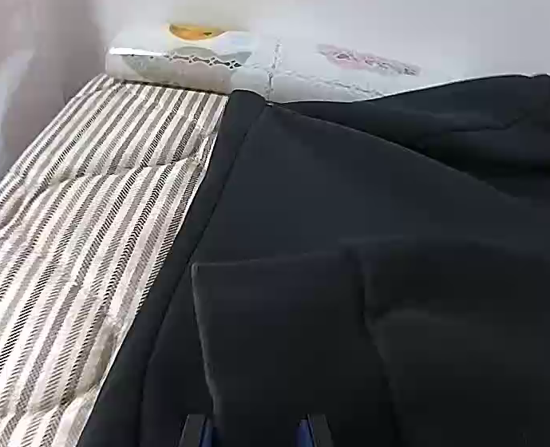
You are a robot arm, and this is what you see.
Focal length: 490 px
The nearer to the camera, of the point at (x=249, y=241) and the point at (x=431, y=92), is the point at (x=249, y=241).
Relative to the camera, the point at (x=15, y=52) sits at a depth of 11.7 inches.
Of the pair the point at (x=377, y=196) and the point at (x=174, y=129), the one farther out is the point at (x=174, y=129).
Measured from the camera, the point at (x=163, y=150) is 10.6 inches away.
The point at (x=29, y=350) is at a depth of 6.5 inches.
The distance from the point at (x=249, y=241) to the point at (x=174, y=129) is 4.8 inches.
